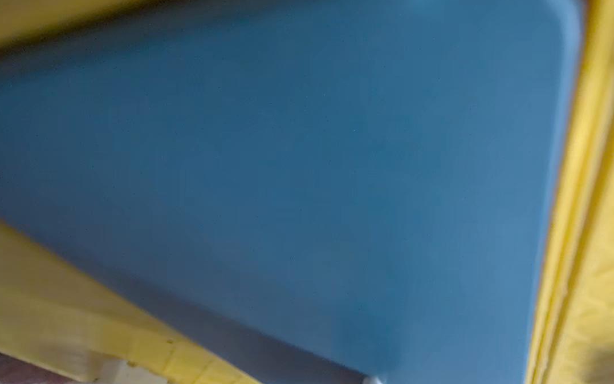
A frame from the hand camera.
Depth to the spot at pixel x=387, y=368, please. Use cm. It's 8.5cm away.
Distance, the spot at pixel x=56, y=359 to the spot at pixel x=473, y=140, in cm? About 13.6cm apart.
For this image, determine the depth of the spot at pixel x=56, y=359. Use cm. Estimated at 12.6cm.
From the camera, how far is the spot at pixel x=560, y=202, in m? Around 0.042m.
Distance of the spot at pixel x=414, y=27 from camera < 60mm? Yes
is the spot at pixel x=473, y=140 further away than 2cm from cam Yes
